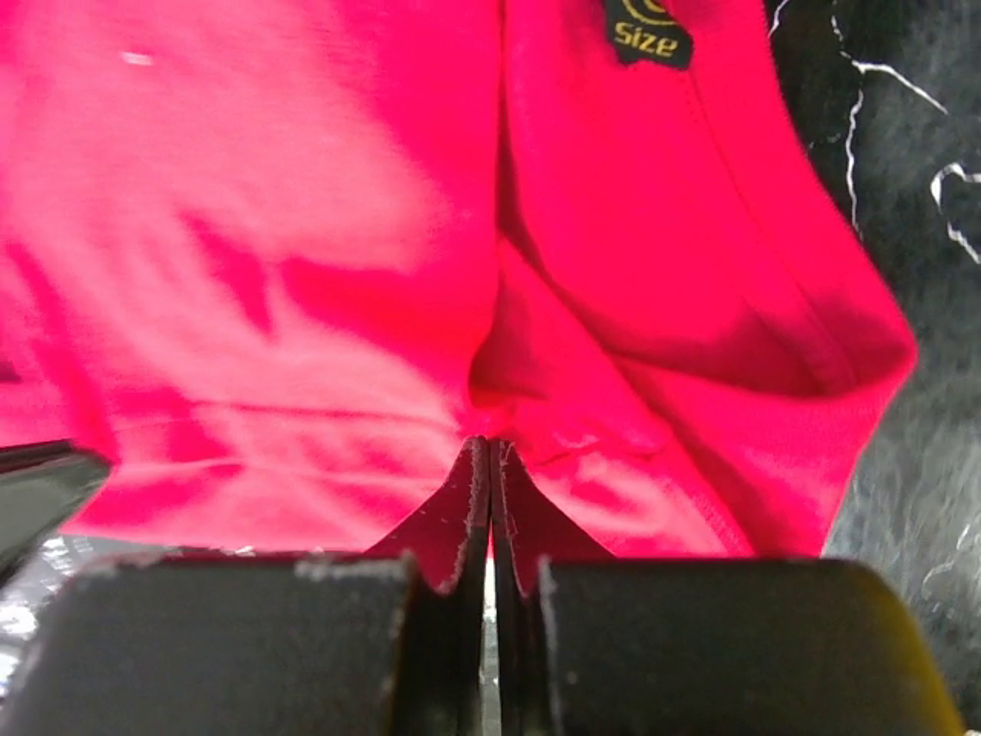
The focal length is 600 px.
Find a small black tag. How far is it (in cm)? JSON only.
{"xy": [641, 31], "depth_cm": 10.3}
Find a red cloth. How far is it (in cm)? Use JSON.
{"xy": [322, 241], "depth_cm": 14.4}
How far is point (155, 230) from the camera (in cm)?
15.9
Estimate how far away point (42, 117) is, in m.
0.147
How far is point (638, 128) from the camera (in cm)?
11.2
